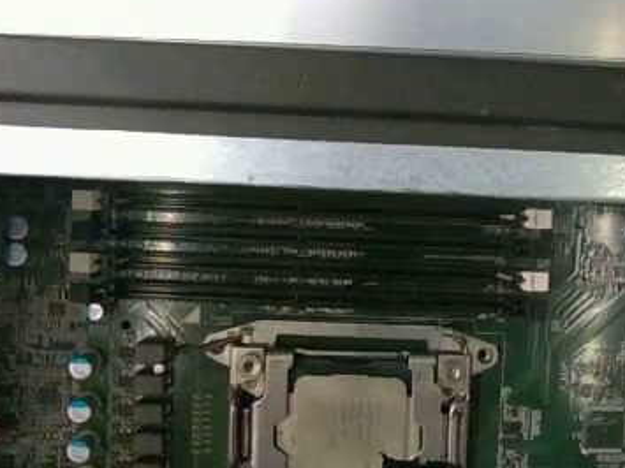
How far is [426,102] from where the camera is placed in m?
0.094

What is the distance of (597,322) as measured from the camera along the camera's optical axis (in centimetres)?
24.5

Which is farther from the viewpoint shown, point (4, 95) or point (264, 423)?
point (264, 423)

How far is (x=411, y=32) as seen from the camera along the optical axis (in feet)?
0.882

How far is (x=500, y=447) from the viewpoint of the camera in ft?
0.817

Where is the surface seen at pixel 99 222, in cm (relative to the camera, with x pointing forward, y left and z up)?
(24.0, 7.0, 0.4)

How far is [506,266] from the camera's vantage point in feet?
0.786

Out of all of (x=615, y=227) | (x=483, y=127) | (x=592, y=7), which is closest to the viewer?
(x=483, y=127)

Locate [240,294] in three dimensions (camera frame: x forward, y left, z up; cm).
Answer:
(25.0, 2.5, -2.1)

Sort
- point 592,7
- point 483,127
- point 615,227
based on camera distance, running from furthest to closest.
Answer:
1. point 592,7
2. point 615,227
3. point 483,127

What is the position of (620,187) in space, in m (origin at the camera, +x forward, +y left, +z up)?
(0.094, -0.043, 0.007)

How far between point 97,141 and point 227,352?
16.3cm

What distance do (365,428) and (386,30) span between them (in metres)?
0.150

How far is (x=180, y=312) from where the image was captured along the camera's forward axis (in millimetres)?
253

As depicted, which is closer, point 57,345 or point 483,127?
point 483,127

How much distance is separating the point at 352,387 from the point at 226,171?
16.0 centimetres

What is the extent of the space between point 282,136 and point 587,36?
0.212 metres

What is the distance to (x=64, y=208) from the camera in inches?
9.99

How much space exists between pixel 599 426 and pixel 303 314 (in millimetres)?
116

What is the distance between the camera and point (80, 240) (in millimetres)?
237

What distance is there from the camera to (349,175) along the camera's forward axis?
0.096 metres

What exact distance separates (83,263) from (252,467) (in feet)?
0.301

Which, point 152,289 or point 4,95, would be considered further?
point 152,289
